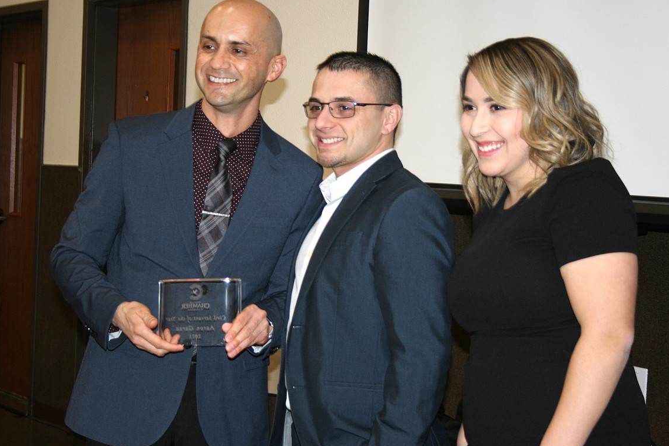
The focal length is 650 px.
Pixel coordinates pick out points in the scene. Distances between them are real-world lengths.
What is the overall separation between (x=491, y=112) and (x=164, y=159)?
3.06ft

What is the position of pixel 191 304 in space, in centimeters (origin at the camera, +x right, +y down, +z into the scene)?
(-37, 21, 167)

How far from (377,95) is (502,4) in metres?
1.12

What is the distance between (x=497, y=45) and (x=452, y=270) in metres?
0.55

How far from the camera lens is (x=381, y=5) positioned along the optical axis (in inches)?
122

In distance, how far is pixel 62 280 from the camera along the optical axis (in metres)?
1.83

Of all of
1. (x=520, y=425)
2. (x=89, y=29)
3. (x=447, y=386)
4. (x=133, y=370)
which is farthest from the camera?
(x=89, y=29)

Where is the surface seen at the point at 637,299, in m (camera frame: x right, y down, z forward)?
(1.26, 0.32, 2.72)

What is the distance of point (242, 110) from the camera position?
202cm

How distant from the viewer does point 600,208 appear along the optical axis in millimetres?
1319

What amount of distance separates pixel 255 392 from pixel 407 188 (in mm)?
782

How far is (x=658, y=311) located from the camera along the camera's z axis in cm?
265

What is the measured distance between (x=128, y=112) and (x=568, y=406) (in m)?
3.73

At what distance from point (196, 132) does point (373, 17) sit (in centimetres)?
148

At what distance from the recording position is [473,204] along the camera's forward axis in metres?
1.84

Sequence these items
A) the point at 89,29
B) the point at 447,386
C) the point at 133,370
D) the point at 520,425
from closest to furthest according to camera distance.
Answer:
1. the point at 520,425
2. the point at 133,370
3. the point at 447,386
4. the point at 89,29

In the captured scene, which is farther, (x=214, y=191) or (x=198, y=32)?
(x=198, y=32)

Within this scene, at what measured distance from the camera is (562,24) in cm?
258

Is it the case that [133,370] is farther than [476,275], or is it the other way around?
[133,370]

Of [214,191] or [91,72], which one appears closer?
[214,191]

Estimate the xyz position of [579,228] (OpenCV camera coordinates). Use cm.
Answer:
(49, 1, 131)

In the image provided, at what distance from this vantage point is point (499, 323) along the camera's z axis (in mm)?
1474

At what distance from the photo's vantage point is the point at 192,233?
5.99 ft
